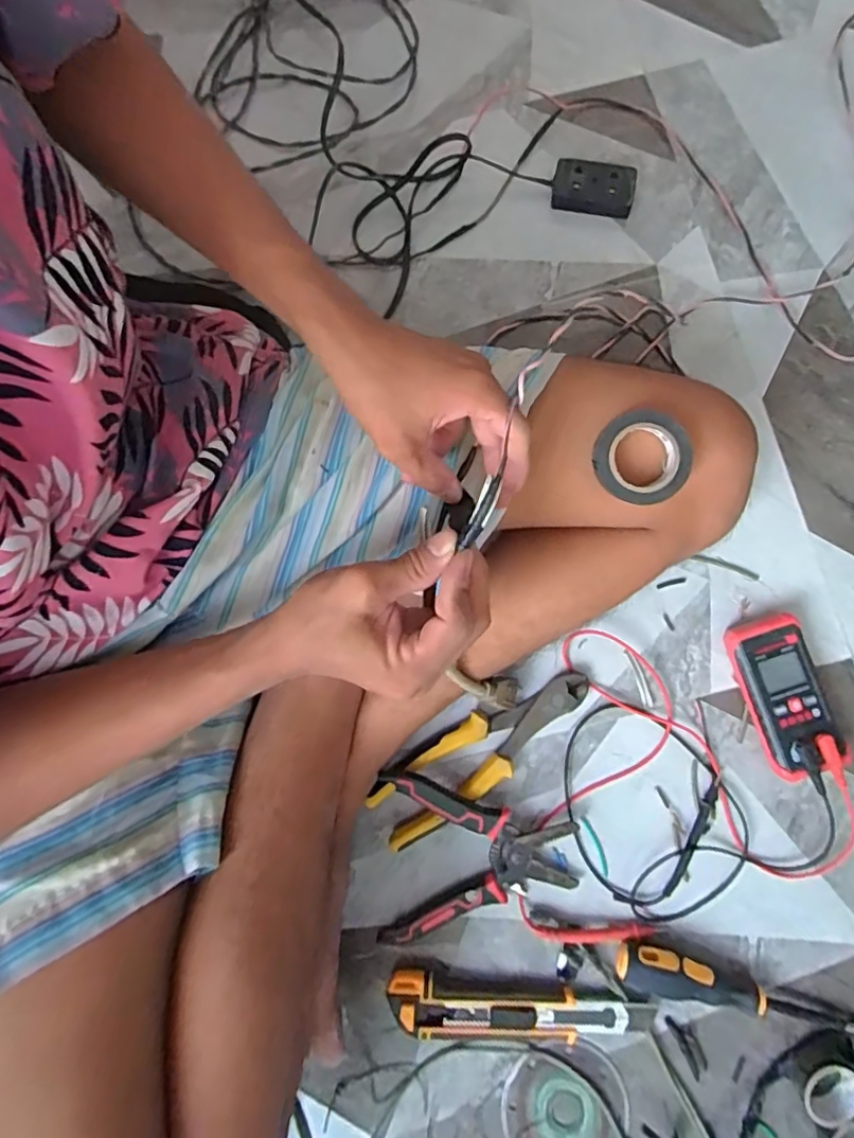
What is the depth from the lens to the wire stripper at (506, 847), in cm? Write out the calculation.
Opposite edges: (378, 940), (568, 826)
Physical span parallel to the image plane ≈ 17.2 cm
Span in pixels = √((568 − 378)² + (940 − 826)²) = 222 px
Focal length ≈ 590 px
Distance from the camera = focal length × physical span ÷ span in pixels = 590 × 17.2 ÷ 222 = 45.7 cm
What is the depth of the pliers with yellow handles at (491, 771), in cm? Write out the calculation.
Opposite edges: (369, 807), (576, 671)
Physical span parallel to the image plane ≈ 20.1 cm
Span in pixels = √((576 − 369)² + (807 − 671)²) = 248 px
Distance from the camera = focal length × physical span ÷ span in pixels = 590 × 20.1 ÷ 248 = 47.8 cm
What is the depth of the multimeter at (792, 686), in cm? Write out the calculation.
Opposite edges: (754, 618), (812, 772)
Physical span parallel to the image plane ≈ 13.3 cm
Span in pixels = √((812 − 754)² + (772 − 618)²) = 165 px
Distance from the camera = focal length × physical span ÷ span in pixels = 590 × 13.3 ÷ 165 = 47.6 cm
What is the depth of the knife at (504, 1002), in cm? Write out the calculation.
Opposite edges: (388, 1002), (656, 1010)
Physical span parallel to the image plane ≈ 20.1 cm
Span in pixels = √((656 − 388)² + (1010 − 1002)²) = 268 px
Distance from the camera = focal length × physical span ÷ span in pixels = 590 × 20.1 ÷ 268 = 44.2 cm
